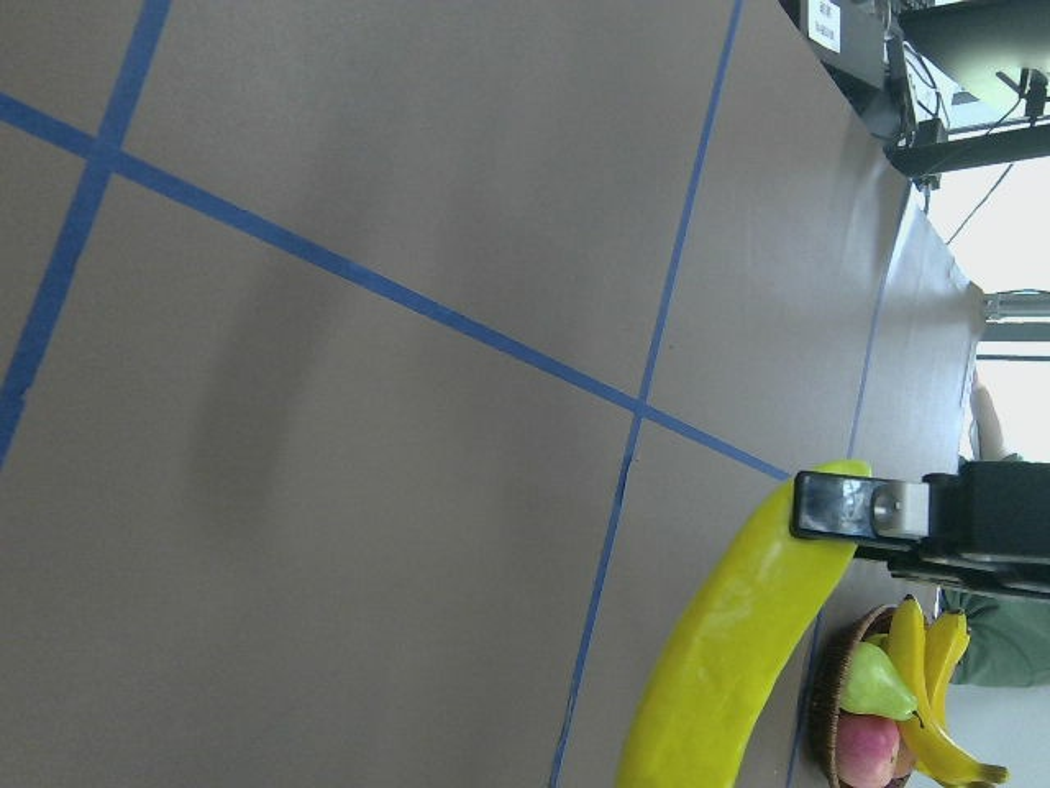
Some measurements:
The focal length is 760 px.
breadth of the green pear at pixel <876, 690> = 64 mm
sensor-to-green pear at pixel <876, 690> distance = 785 mm
